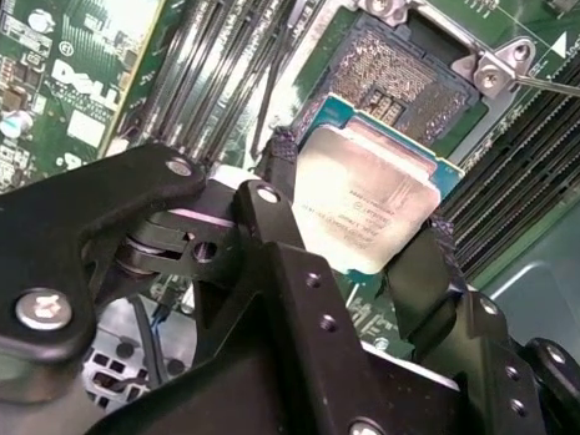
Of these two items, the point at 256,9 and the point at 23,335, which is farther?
the point at 256,9

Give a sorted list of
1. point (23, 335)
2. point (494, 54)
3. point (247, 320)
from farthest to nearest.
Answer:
point (494, 54)
point (247, 320)
point (23, 335)

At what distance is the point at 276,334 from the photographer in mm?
77

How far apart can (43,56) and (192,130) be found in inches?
2.40

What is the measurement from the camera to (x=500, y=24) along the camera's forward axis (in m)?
0.164

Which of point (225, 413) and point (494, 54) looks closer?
point (225, 413)

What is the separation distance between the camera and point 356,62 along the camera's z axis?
0.174 meters

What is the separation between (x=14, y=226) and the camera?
7.2 cm

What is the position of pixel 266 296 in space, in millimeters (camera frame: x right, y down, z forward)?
(-4, 13, 84)

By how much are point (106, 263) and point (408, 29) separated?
0.417ft

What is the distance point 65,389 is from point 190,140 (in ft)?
0.476

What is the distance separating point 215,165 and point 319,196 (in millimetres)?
73

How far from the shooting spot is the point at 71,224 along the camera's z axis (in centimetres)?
7.7

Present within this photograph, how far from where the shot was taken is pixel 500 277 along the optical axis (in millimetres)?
218

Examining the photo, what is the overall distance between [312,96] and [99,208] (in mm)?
116

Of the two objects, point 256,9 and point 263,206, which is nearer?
point 263,206

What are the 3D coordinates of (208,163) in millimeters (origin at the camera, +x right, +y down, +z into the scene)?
(-33, -22, 204)

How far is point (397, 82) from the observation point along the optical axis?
0.579 feet

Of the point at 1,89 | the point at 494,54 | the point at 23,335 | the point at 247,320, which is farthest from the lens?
the point at 1,89

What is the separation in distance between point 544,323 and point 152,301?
179mm

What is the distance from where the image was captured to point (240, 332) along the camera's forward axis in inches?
3.53

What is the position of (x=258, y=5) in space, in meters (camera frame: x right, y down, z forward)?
(-0.010, -0.071, 0.169)

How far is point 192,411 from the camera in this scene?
0.200 ft
